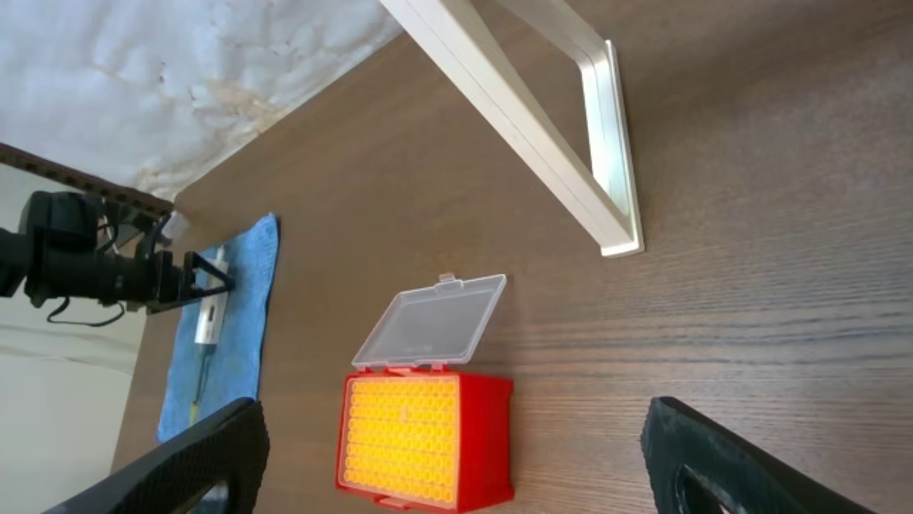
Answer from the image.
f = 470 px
To be level with the tip box at pixel (430, 434), the gripper must still advance six inches.
Relative to where the gripper currently aims, the tip box at pixel (430, 434) lies one inch to the left and seven inches down.
